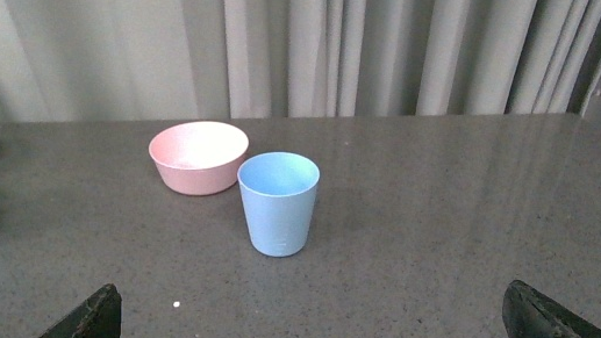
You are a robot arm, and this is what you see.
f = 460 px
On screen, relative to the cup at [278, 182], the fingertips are lower.
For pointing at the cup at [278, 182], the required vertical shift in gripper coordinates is down.
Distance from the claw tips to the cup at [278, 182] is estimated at 37 centimetres.
